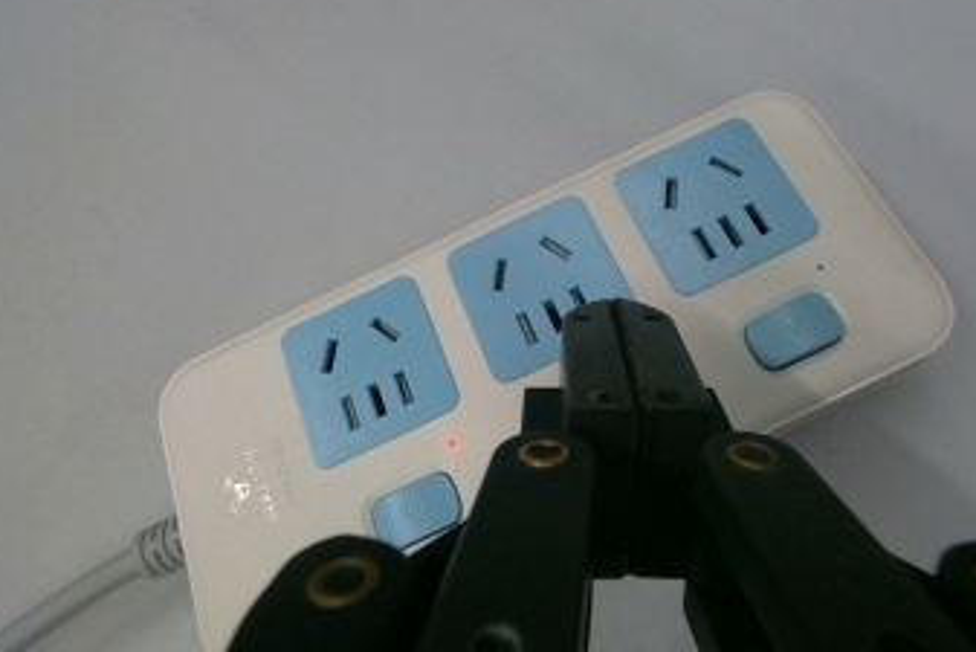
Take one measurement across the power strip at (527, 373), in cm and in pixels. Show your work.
True size ~ 16.3 cm
Endpoints: (184, 535), (883, 206)
Size in the image = sqrt((883 - 184)**2 + (535 - 206)**2) = 773 px
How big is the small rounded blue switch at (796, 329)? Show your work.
True size ~ 1.9 cm
Endpoints: (751, 352), (834, 311)
Size in the image = sqrt((834 - 751)**2 + (352 - 311)**2) = 93 px
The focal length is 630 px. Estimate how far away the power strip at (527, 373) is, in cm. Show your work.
Depth = focal length * true size / size in the image = 630 * 16.3 / 773 = 13.3 cm
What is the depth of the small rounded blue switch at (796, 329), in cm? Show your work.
Depth = focal length * true size / size in the image = 630 * 1.9 / 93 = 12.9 cm
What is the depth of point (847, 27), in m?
0.179
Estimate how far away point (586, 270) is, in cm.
13.6
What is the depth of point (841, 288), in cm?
12.7
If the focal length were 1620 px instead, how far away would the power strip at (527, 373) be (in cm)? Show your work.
Depth = focal length * true size / size in the image = 1620 * 16.3 / 773 = 34.2 cm
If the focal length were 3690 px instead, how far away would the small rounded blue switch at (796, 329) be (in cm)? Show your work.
Depth = focal length * true size / size in the image = 3690 * 1.9 / 93 = 75.4 cm
